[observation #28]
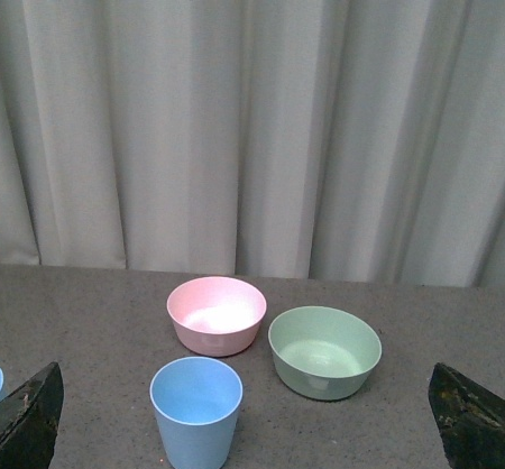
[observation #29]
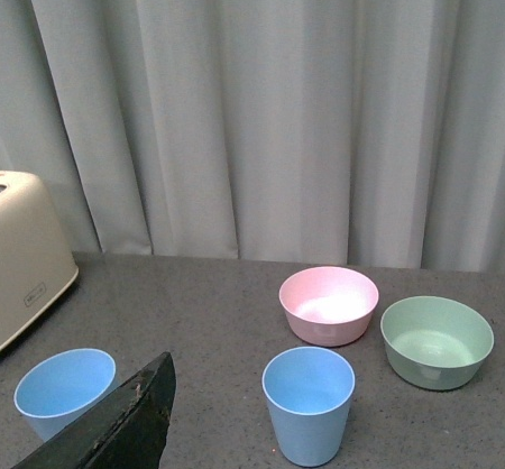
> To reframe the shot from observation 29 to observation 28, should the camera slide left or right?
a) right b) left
a)
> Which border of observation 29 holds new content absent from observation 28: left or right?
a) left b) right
a)
